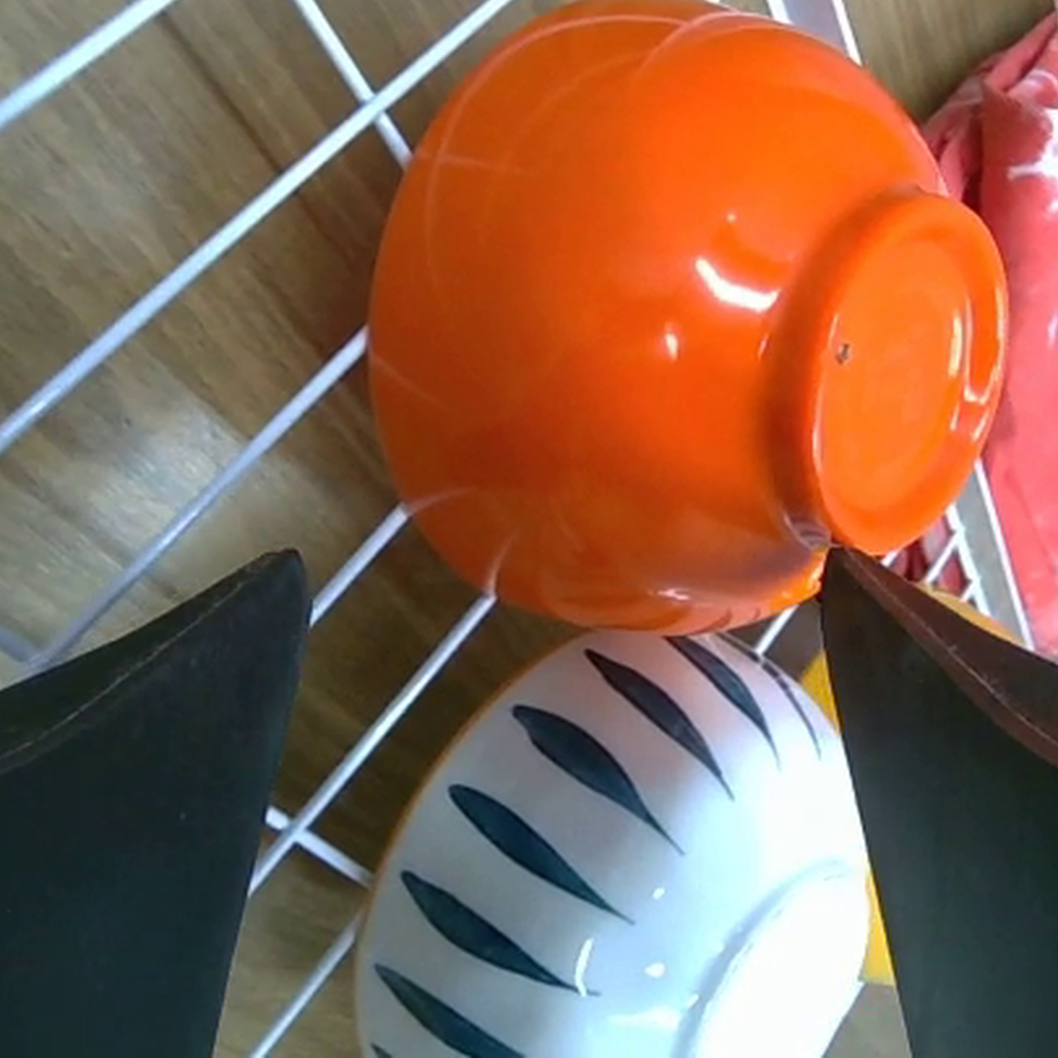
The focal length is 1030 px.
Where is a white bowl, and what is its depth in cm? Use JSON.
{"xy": [626, 863], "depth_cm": 16.1}
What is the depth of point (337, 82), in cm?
18.6
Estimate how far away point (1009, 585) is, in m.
0.32
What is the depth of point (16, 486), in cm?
16.5
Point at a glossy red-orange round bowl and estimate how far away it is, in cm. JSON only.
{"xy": [689, 308], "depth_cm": 12.9}
